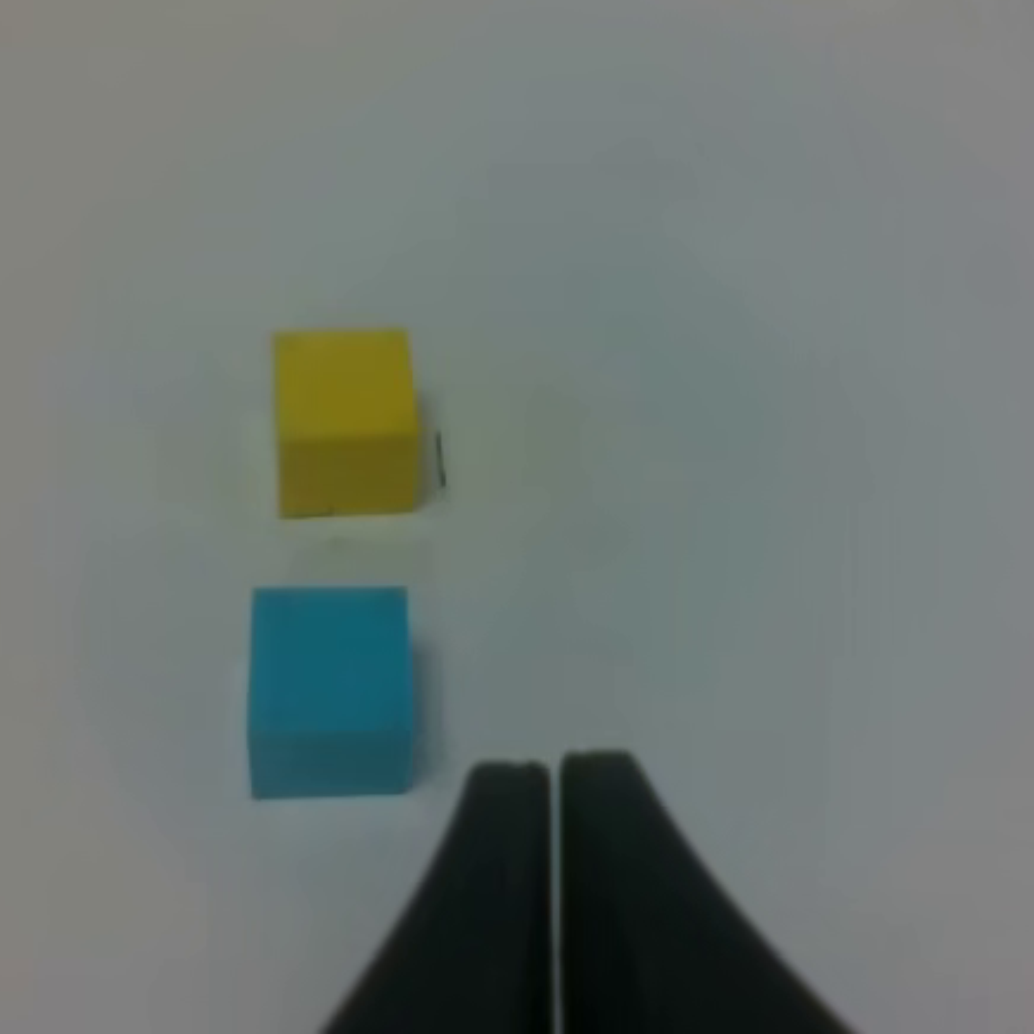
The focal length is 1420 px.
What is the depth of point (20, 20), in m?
0.542
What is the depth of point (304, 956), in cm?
33.5
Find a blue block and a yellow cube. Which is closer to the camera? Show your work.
Blue block: at (333, 665), depth ≈ 34.3 cm
Yellow cube: at (349, 416), depth ≈ 38.8 cm
Depths: 34.3 < 38.8
Answer: blue block
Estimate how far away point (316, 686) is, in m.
0.339
